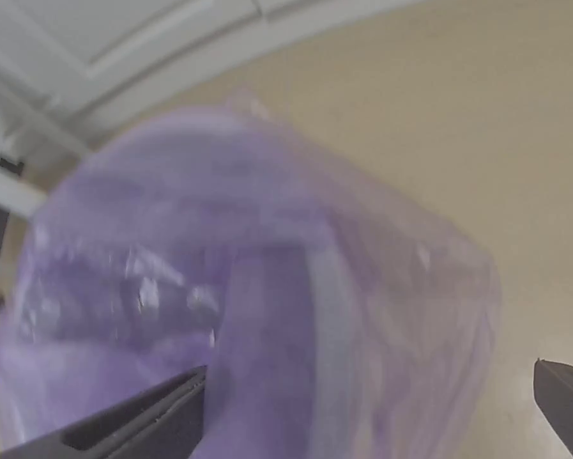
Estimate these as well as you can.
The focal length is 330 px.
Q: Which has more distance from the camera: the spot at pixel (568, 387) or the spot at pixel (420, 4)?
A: The spot at pixel (420, 4)
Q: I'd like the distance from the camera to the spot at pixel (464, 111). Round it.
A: Around 34 centimetres
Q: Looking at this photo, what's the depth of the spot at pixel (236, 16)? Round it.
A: Around 47 centimetres
